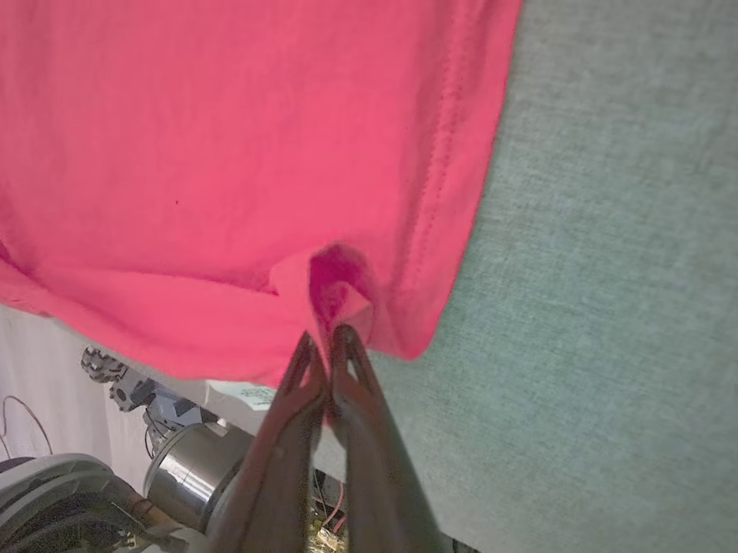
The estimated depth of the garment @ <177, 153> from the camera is 0.161 meters.
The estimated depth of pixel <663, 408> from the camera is 0.129 meters.
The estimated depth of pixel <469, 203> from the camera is 0.131 meters.
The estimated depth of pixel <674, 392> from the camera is 0.126 meters.
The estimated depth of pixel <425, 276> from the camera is 0.142 meters.
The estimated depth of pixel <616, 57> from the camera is 0.109 meters.
